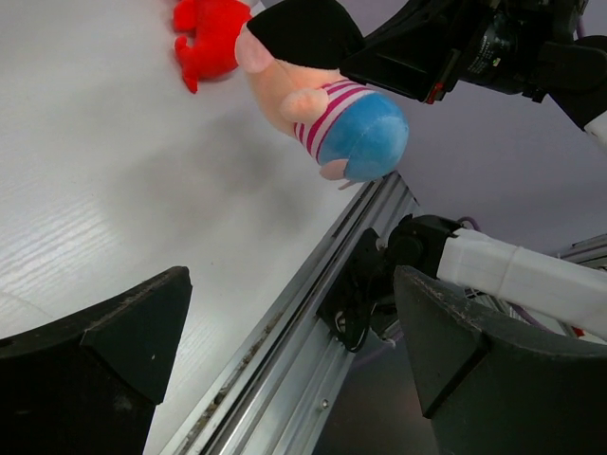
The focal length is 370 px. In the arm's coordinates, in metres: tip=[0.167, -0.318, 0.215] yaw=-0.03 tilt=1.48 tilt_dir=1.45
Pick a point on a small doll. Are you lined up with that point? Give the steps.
Small doll: pixel (291, 47)
Going straight down, the gripper lands at: (112, 361)
Error right in the picture ≈ 0.011 m
Error up in the picture ≈ 0.189 m
Picture right, in the arm's axes = (cos(yaw), sin(yaw)) = (cos(-0.03), sin(-0.03)) = (1.000, -0.030)
Picture up, in the arm's axes = (-sin(yaw), cos(yaw)) = (0.030, 1.000)
Move = error right × picture right + error up × picture up = 0.011 × (1.000, -0.030) + 0.189 × (0.030, 1.000) = (0.017, 0.189) m
Goal = tip + move = (0.167, -0.318) + (0.017, 0.189) = (0.184, -0.129) m
Length of the move = √(0.017² + 0.189²) = 0.190 m
Lined up (within 0.02 m)? 0.190 ≥ 0.02, so no
